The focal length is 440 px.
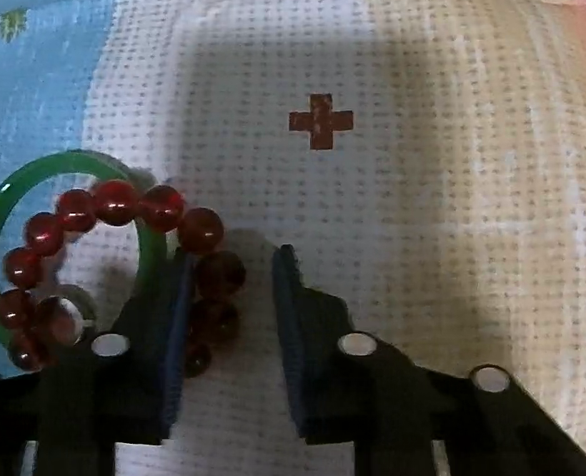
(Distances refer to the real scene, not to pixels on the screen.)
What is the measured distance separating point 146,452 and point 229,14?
151 millimetres

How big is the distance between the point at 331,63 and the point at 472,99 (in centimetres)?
4.9

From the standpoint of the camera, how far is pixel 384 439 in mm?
62

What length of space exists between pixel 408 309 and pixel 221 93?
0.294 ft

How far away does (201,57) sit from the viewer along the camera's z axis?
0.143 meters

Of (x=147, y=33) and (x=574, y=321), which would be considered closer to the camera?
(x=574, y=321)

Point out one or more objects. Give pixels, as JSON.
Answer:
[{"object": "red bead bracelet", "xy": [113, 203]}]

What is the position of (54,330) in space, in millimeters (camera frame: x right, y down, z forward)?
(-72, 31, 120)

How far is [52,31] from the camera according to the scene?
15.6cm

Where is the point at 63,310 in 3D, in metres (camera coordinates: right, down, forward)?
(-0.070, 0.025, 0.123)

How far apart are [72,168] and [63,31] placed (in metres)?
0.071

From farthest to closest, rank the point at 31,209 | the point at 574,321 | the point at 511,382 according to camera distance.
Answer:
1. the point at 31,209
2. the point at 574,321
3. the point at 511,382

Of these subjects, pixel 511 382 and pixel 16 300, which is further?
pixel 16 300

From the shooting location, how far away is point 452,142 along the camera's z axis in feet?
0.420

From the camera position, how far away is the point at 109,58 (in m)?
0.147

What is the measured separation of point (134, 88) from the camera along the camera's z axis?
14.2 cm

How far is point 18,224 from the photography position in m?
0.133

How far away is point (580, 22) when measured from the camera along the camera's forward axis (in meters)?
0.137
